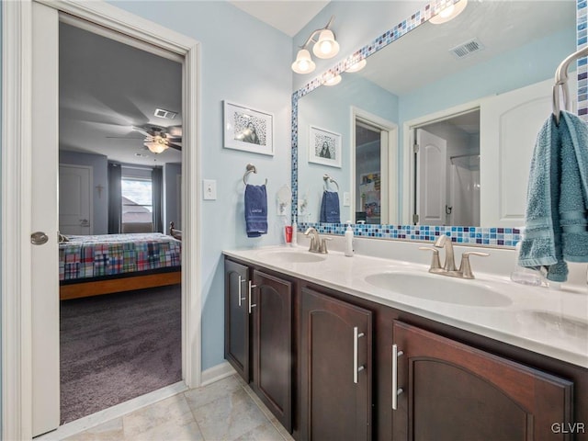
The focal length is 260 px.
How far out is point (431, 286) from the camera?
1017mm

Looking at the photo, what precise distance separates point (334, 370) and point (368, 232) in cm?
81

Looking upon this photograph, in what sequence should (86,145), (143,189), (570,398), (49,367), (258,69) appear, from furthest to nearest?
1. (143,189)
2. (86,145)
3. (258,69)
4. (49,367)
5. (570,398)

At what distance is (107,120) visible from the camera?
3.68 meters

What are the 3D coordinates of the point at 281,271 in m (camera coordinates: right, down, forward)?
(-0.06, 0.23, 1.15)

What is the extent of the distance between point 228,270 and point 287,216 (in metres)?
0.63

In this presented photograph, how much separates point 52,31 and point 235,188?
44.7 inches

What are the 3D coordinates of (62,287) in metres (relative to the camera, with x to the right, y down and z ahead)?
(-2.53, 0.73, 2.80)

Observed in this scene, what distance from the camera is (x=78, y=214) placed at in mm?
5328

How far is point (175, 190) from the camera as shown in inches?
258

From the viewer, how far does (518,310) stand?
2.11ft

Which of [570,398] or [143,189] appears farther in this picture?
[143,189]

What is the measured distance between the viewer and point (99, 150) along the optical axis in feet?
16.8

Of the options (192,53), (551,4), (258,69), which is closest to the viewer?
(551,4)

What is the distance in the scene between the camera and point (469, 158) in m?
1.08

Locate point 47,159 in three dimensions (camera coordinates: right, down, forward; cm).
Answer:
(-117, -29, 122)

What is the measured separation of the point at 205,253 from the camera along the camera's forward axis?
1612mm

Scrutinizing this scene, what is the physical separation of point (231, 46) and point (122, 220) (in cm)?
591

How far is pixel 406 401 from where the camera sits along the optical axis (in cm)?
68

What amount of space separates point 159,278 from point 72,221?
3363 mm

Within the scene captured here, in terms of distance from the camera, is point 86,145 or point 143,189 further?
point 143,189

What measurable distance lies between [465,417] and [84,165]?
6.92m
